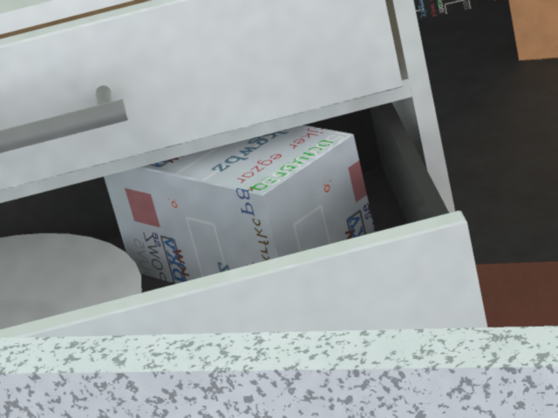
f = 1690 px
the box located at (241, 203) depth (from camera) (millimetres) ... 840
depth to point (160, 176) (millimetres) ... 878
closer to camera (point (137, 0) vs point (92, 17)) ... point (92, 17)
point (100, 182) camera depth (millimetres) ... 972
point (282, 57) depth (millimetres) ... 852
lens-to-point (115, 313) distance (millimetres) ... 750
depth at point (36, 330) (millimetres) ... 750
